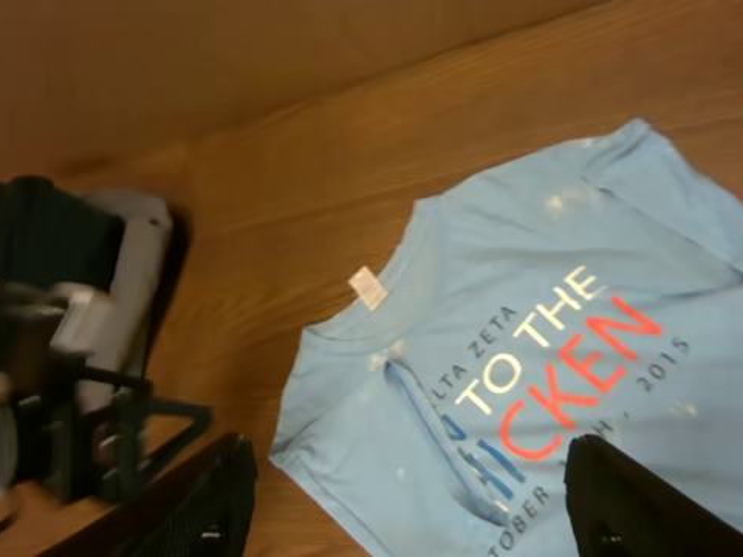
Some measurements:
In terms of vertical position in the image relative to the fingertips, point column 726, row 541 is further down.
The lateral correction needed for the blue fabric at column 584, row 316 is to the right.
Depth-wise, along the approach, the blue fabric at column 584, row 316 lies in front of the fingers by 0.35 meters.
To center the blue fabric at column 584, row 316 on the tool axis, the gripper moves 0.16 meters to the right and 0.16 meters down.
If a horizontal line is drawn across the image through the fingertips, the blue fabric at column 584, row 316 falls above it.
